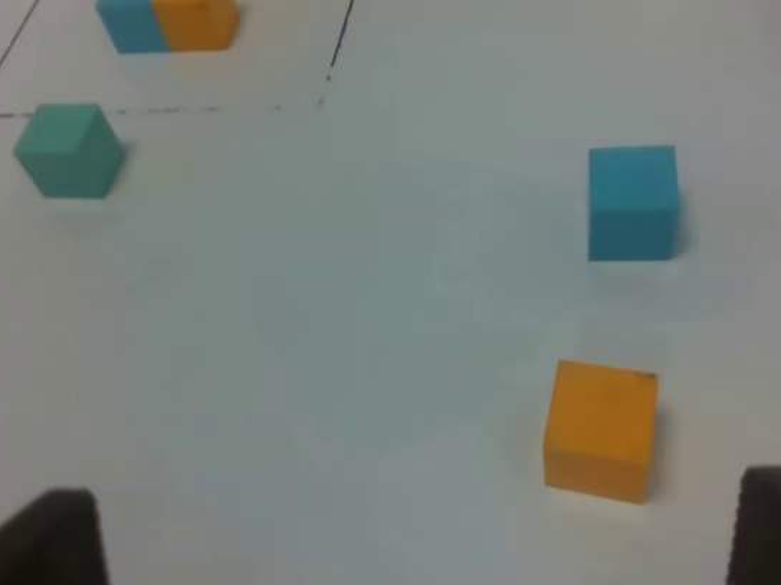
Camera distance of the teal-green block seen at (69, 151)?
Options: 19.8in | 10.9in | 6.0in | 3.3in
19.8in
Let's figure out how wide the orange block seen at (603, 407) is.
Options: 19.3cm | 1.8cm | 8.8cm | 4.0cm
4.0cm
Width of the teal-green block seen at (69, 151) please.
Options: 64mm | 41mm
64mm
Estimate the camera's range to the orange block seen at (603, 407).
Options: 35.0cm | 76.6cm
35.0cm
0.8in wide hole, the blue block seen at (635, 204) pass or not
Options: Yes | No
No
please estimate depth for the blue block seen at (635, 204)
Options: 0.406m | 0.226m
0.406m
